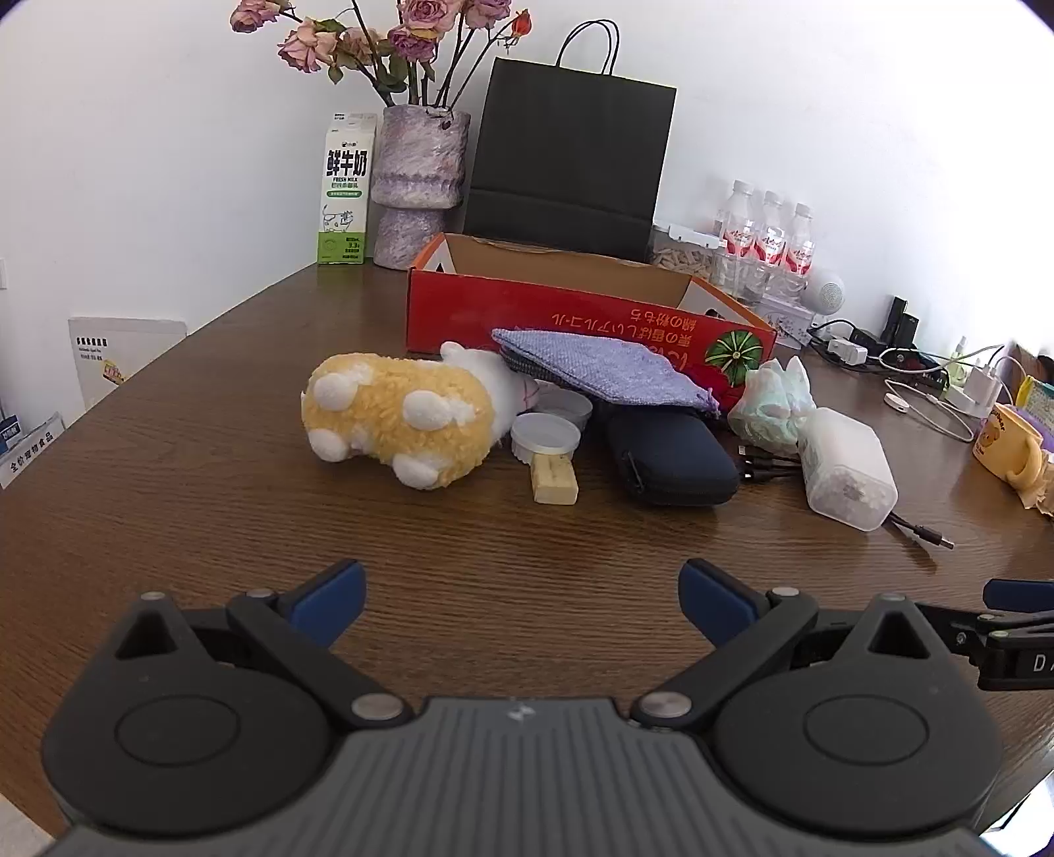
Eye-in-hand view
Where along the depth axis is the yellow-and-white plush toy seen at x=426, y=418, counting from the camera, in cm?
The depth is 21.8 centimetres.
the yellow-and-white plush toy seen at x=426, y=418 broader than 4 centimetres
yep
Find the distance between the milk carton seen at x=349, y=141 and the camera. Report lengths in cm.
The depth is 57.2 centimetres.
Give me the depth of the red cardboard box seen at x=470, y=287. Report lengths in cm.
33.5 centimetres from the camera.
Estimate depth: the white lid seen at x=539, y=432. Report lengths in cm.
The white lid seen at x=539, y=432 sits about 28.4 centimetres away.
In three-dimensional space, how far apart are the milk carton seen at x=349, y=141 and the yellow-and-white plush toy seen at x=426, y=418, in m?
Roughly 0.582 metres in a straight line.
